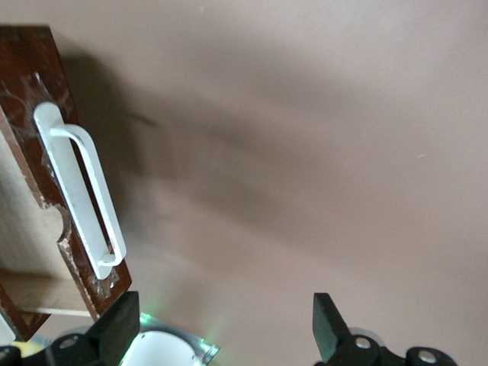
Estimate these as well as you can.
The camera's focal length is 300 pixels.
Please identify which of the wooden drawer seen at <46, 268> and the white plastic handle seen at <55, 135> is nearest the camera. The white plastic handle
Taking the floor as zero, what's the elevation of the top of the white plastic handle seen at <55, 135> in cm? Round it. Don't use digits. Seventeen centimetres
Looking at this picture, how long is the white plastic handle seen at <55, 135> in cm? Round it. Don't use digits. Nineteen centimetres
